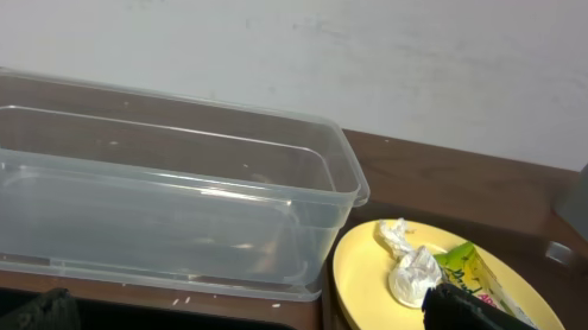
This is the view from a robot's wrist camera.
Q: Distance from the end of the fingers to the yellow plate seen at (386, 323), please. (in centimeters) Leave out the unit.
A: 24.7
